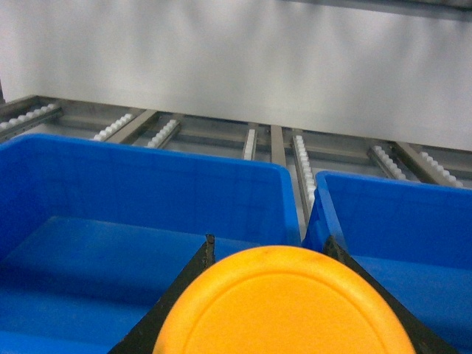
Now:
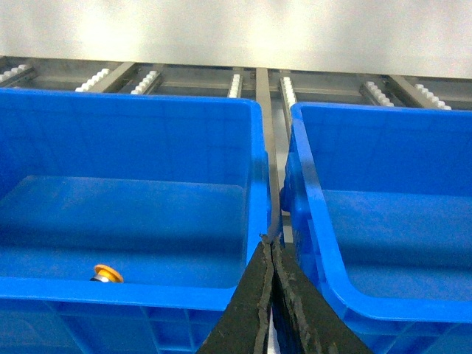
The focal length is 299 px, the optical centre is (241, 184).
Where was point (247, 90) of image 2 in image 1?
[260, 144]
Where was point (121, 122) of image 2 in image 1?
[153, 175]
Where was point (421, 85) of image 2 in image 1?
[426, 154]
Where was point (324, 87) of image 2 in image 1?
[334, 147]
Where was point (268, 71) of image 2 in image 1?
[282, 129]
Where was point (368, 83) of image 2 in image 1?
[375, 147]
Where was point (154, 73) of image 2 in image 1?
[174, 122]
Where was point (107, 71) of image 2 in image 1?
[130, 116]
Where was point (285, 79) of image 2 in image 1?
[298, 137]
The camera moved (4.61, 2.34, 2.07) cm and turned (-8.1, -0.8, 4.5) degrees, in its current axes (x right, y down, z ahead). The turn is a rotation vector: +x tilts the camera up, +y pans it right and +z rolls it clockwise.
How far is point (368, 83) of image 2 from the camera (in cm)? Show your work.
In image 1: (375, 147)
Lens distortion: small
With the camera's turn undone = (375, 147) rotated by (8.1, 0.8, -4.5) degrees = (379, 92)
Disparity in x = 379 - 368 = 11 px
Pixels from centre = 379 - 241 = 138 px
Depth = (focal length × move right - pixels from centre × move ahead) / disparity = (299 × 4.61 - 138 × 2.07) / 11 = (1378.39 - 285.66) / 11 = 1092.73 / 11 = 99.3 cm
